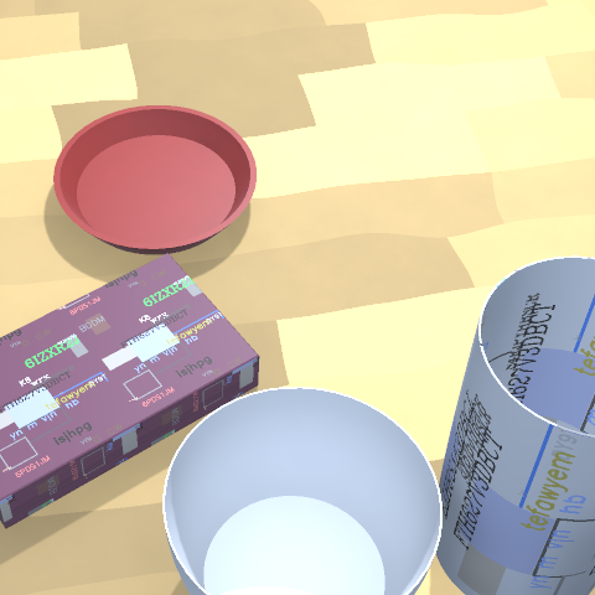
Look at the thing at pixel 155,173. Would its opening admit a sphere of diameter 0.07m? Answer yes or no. yes
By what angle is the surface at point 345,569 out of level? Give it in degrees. 0
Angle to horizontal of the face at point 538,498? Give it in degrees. 89
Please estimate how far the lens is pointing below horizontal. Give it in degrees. 50
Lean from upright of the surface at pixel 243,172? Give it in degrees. 33
